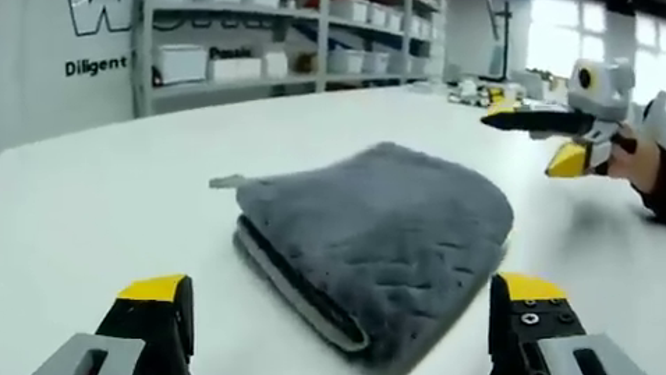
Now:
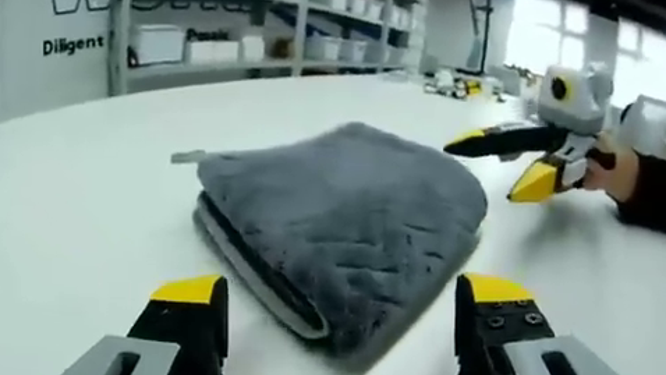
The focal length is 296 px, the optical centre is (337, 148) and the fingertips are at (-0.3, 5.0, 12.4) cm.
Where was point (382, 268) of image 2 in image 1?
[417, 285]
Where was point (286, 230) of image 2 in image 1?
[326, 252]
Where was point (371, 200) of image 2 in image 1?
[404, 219]
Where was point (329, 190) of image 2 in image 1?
[364, 212]
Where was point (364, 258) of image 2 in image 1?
[401, 276]
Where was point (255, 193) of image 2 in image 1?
[296, 217]
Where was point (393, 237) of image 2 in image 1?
[426, 255]
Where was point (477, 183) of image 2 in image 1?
[503, 198]
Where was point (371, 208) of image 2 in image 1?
[404, 228]
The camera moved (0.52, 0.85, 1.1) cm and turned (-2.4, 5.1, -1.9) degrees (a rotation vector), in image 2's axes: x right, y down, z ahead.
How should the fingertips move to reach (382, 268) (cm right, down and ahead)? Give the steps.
In image 1: (417, 285)
Lens distortion: too large to triangulate
Depth by eye: about 13.4 cm
Right of the camera: about 2.2 cm
Down from the camera: about 5.8 cm
From the fingertips = (right, down, depth) - fingertips = (2.2, 5.8, 13.4) - (-0.3, 5.0, 12.4) = (2.5, 0.8, 1.0) cm
Between the fingers? maybe
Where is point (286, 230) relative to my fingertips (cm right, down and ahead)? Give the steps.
In image 1: (326, 252)
Lens distortion: too large to triangulate
Depth by eye: about 14.9 cm
Right of the camera: about -2.7 cm
Down from the camera: about 4.3 cm
From the fingertips = (right, down, depth) - fingertips = (-2.7, 4.3, 14.9) - (-0.3, 5.0, 12.4) = (-2.4, -0.7, 2.5) cm
Between the fingers? no
